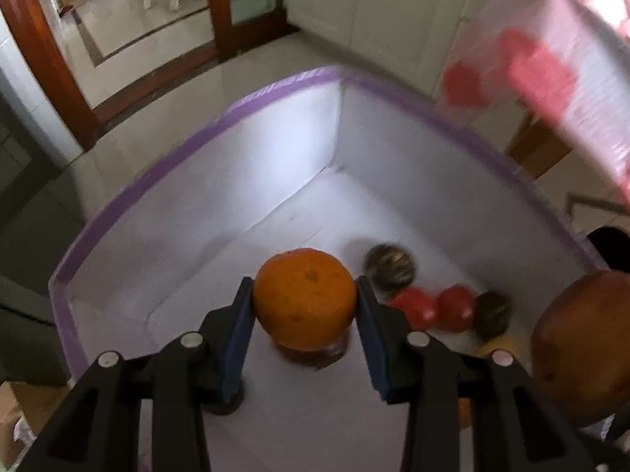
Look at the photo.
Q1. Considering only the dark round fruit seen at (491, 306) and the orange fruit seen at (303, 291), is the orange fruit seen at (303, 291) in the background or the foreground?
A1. the foreground

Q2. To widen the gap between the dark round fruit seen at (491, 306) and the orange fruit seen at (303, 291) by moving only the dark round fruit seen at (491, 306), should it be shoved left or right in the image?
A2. right

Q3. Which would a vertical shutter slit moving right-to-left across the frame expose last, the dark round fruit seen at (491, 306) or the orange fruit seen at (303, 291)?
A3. the orange fruit

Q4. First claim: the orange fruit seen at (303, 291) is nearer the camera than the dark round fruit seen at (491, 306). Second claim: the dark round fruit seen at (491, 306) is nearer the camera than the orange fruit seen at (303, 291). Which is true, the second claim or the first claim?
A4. the first claim

